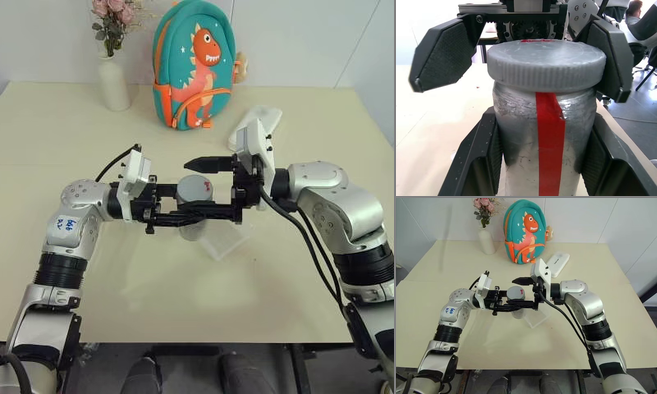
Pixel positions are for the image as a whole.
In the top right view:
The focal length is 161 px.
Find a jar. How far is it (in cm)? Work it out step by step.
Pixel: (518, 123)
Opposite edges: (496, 117), (594, 117)
Span in pixels = 594 - 496 = 98 px
Actual span ≈ 4.1 cm
Distance from the camera = focal length × actual span / span in pixels = 161 × 4.1 / 98 = 6.7 cm
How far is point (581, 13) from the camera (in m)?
0.215
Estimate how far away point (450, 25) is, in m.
0.072
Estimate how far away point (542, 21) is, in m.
0.122
